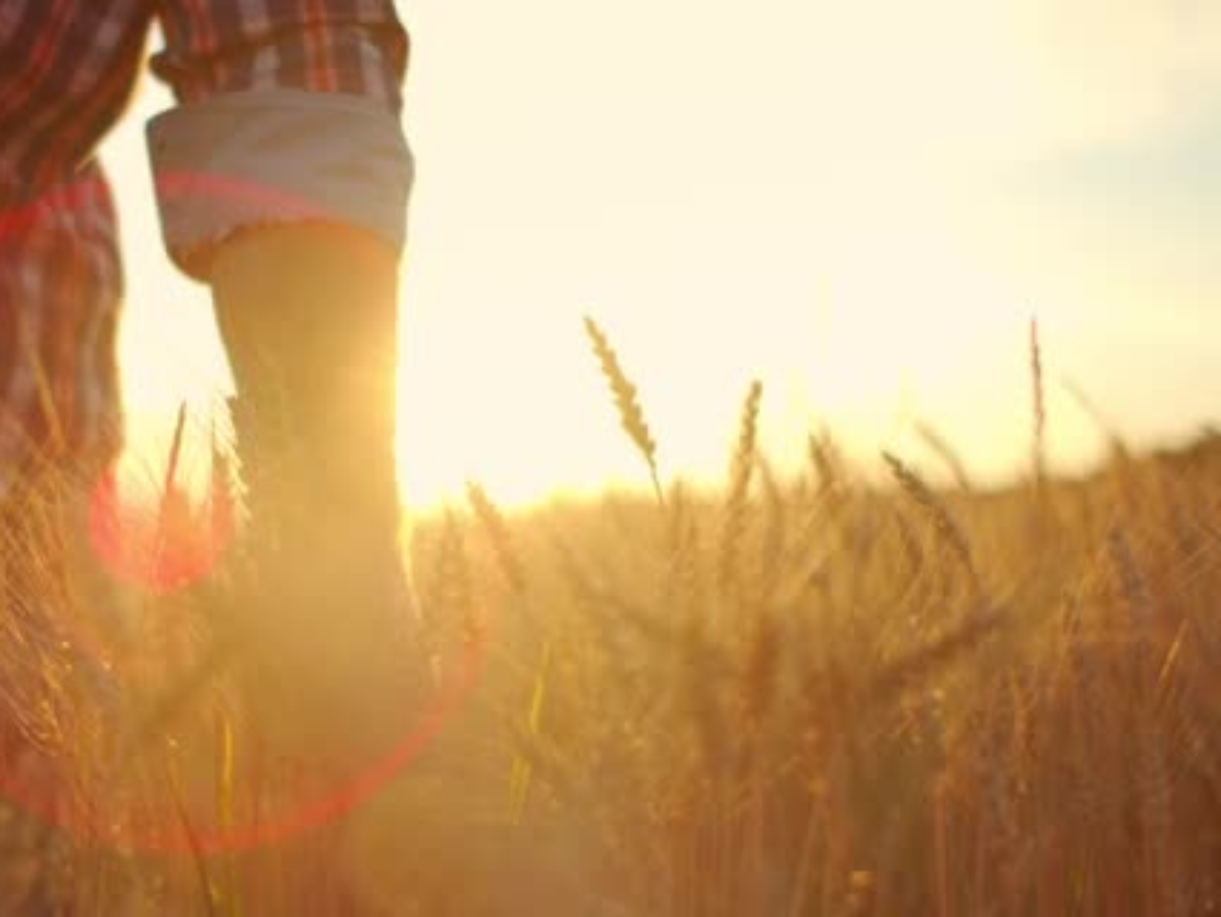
Question: The white shirt cuff, length end to end? [cm] Reply in plain English.
Answer: From one end to the other, the white shirt cuff is roughly 13.0 centimeters.

